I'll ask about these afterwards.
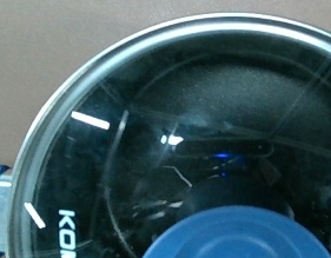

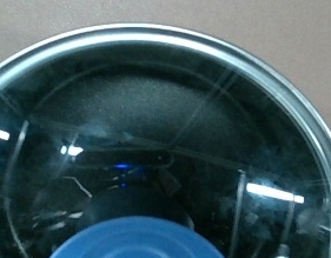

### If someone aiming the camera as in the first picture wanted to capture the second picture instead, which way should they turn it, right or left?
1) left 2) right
2

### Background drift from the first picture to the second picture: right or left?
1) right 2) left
2

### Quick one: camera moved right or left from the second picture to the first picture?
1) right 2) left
2

